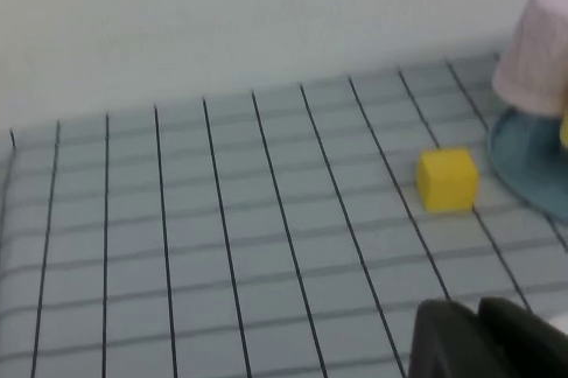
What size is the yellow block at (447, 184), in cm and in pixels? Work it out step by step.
True span ~ 5.4 cm
Endpoints: (447, 148), (447, 211)
Apparent span = 211 - 148 = 63 px
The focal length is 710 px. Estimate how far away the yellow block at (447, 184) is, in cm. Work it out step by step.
Distance from the camera = focal length * true span / apparent span = 710 * 5.4 / 63 = 60.9 cm
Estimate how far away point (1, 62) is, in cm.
72.8
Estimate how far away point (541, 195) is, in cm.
60.9
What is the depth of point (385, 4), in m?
0.74
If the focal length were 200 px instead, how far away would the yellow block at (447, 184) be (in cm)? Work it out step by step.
Distance from the camera = focal length * true span / apparent span = 200 * 5.4 / 63 = 17.1 cm
